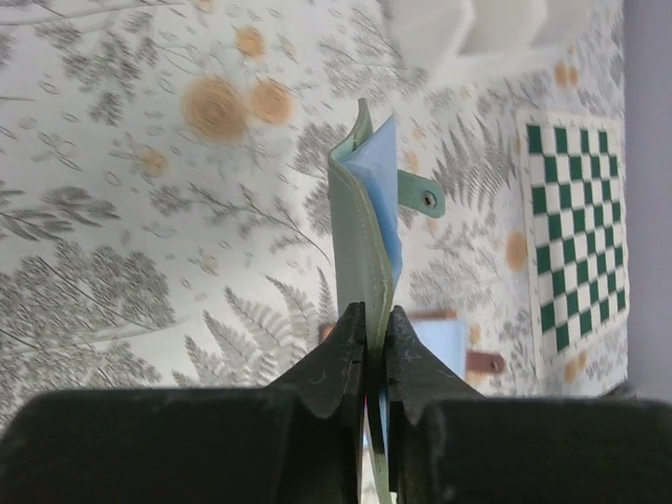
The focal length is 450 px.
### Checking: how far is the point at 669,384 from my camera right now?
Roughly 28.3 inches.

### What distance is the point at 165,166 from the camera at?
Roughly 10.6 inches.

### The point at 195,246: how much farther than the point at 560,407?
Roughly 9.8 inches.

